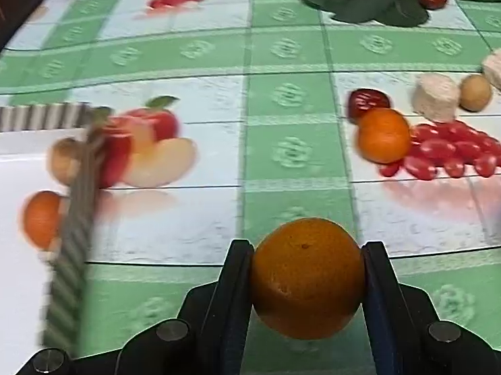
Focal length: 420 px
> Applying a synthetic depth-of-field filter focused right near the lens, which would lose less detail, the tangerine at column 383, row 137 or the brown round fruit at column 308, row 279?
the brown round fruit
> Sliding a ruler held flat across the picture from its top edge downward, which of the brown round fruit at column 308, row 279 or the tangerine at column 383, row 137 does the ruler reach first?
the tangerine
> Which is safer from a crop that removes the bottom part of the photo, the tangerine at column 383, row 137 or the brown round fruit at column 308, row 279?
the tangerine
